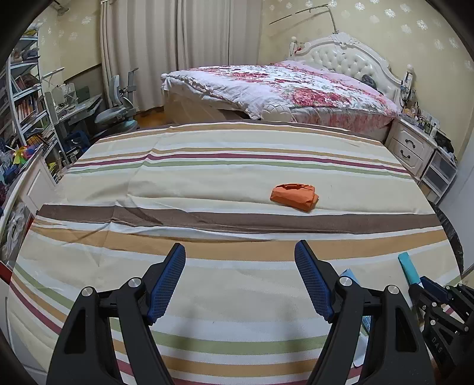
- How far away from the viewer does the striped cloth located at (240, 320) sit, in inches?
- approximately 4.9 inches
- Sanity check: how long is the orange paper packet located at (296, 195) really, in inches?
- approximately 2.2 inches
